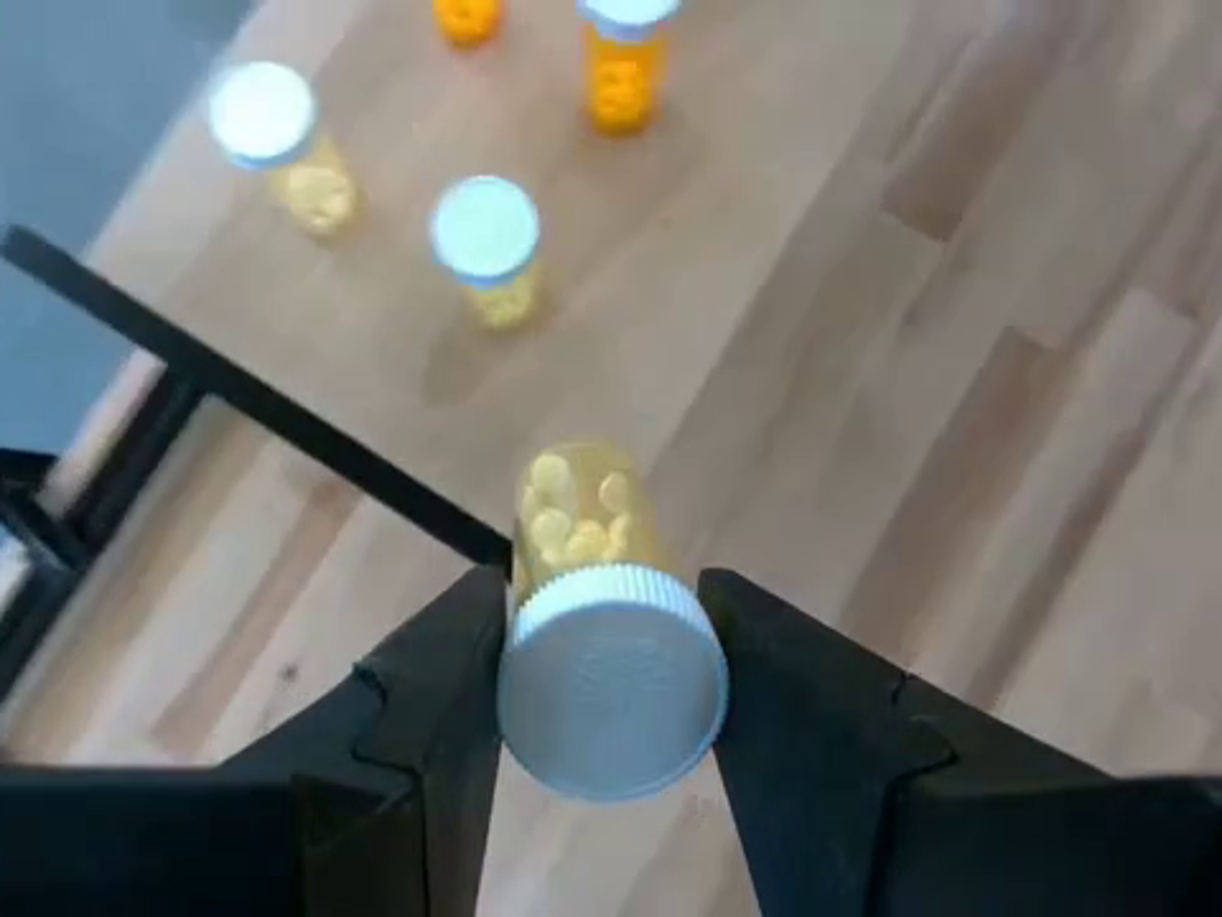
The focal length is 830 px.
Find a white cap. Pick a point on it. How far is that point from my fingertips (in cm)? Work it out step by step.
Where the fingertips would meet: at (616, 610), depth ≈ 11.0 cm
White cap: at (594, 635), depth ≈ 8.6 cm
Ahead = object depth - fingertip depth = 8.6 - 11.0 = -2.4 cm
Right of the fingertips ≈ -0.4 cm
Down from the fingertips ≈ -0.1 cm
Total distance = sqrt(ahead^2 + right^2 + down^2) = sqrt((-2.4)^2 + (-0.4)^2 + (-0.1)^2) = 2.4 cm
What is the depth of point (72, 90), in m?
1.23
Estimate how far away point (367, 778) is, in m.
0.06
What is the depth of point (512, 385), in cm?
26.0
